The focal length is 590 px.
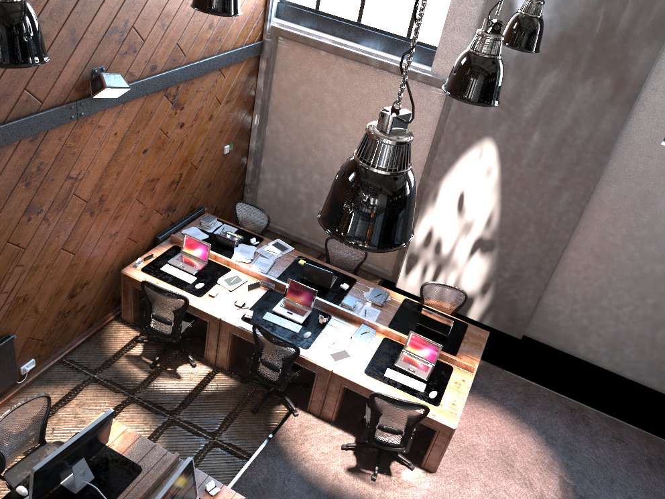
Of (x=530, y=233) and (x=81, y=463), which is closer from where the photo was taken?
(x=81, y=463)

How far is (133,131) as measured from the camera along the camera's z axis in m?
6.32

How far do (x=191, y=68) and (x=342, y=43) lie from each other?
2091mm

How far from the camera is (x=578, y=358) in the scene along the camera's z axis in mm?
8377

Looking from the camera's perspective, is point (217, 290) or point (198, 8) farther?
point (217, 290)

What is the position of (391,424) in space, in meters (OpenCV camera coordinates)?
(0.58, 1.73, 5.84)

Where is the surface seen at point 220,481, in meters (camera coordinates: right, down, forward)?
(-1.09, 2.24, 5.75)

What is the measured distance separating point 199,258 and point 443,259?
3.29 m

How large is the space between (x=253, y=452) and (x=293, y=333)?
1302 mm

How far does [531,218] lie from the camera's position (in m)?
7.42

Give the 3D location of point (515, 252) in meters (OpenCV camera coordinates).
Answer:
(2.38, 0.04, 7.71)

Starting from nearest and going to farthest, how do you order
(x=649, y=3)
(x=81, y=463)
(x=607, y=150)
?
(x=81, y=463) → (x=649, y=3) → (x=607, y=150)

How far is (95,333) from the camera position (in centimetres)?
700

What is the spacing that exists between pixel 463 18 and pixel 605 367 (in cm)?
509

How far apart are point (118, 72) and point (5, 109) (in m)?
1.30

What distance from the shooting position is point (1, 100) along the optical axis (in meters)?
4.68

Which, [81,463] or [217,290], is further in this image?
[217,290]

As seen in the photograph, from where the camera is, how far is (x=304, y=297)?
6.86 m

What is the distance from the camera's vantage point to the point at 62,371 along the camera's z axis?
21.2 feet

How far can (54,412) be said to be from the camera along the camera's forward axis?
6024mm

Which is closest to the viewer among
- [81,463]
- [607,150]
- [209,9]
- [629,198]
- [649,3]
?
[81,463]

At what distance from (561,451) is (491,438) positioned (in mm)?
834

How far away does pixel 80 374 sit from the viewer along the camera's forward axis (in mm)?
6487
